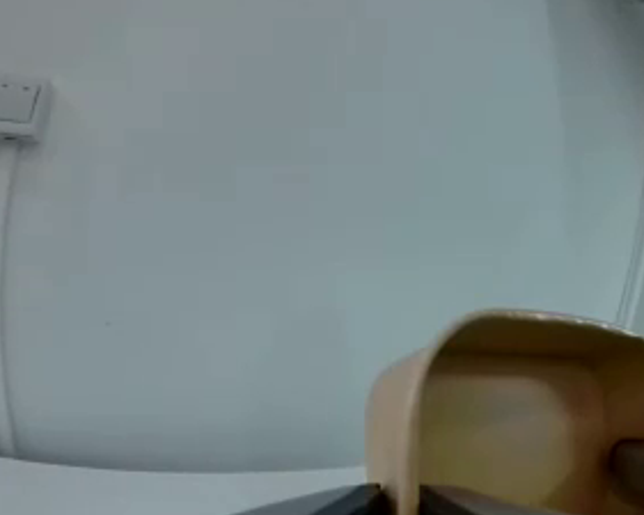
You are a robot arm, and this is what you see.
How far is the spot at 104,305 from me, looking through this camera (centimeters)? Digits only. 47.9
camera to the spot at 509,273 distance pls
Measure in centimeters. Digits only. 78.8
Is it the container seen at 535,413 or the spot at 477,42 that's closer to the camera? container seen at 535,413
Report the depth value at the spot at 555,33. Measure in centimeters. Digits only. 77.5
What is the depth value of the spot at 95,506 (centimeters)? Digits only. 35.2
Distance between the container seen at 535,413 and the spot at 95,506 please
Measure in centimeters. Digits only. 52.3
